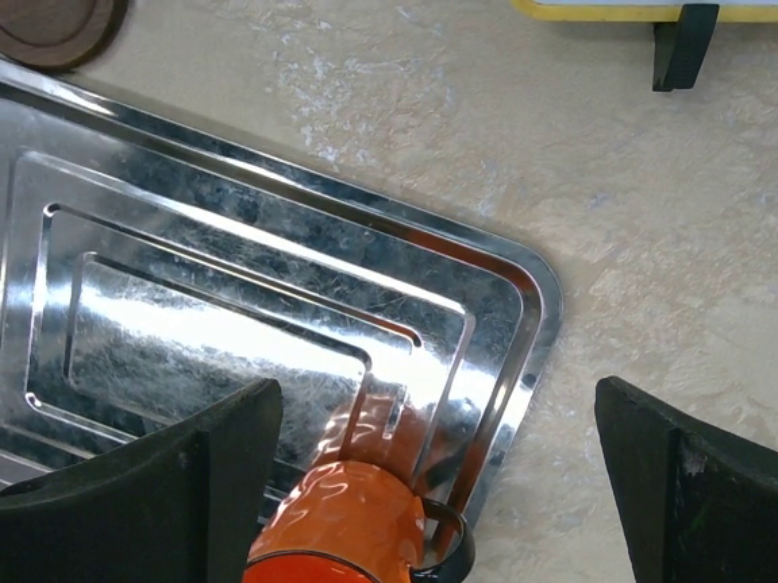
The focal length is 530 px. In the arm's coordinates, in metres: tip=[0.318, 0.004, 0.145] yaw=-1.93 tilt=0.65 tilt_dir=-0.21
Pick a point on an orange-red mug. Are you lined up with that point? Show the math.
Orange-red mug: pixel (338, 553)
Spot straight below the gripper: (468, 298)
Gap right in the picture ~ -0.050 m
Gap up in the picture ~ -0.099 m
Picture right, in the arm's axes = (cos(yaw), sin(yaw)) = (cos(-1.93), sin(-1.93)) = (-0.352, -0.936)
Picture up, in the arm's axes = (-sin(yaw), cos(yaw)) = (0.936, -0.352)
Move = gap right * picture right + gap up * picture up = -0.050 * (-0.352, -0.936) + (-0.099) * (0.936, -0.352) = (-0.075, 0.082) m
Target = tip + move = (0.318, 0.004) + (-0.075, 0.082) = (0.243, 0.086) m
Distance to move = sqrt((-0.075)**2 + 0.082**2) = 0.111 m
Lined up (within 0.02 m)? 0.111 >= 0.02, so no
